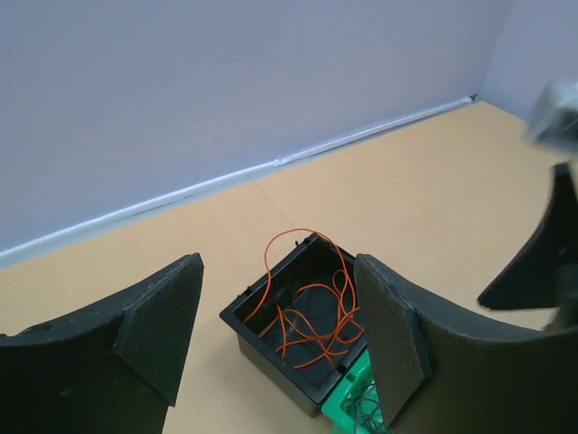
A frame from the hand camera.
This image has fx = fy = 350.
quick check: the point at (x=143, y=116) or the black bin at (x=271, y=362) closer to cam?
Answer:
It looks like the black bin at (x=271, y=362) is nearer.
Please give distance of the point at (x=88, y=355) from the black bin at (x=271, y=362).
Answer:
0.253 metres or so.
quick check: the point at (x=480, y=282) or the point at (x=88, y=355) closer to cam?
Answer:
Looks like the point at (x=88, y=355).
Depth to the point at (x=432, y=268), please.
Answer:
0.460 metres, roughly.
How far is the point at (x=500, y=392) from where the picture was taken?
Answer:
0.051 metres from the camera.
I'd like the distance from the camera to the point at (x=101, y=191).
Answer:
I'd estimate 0.497 metres.
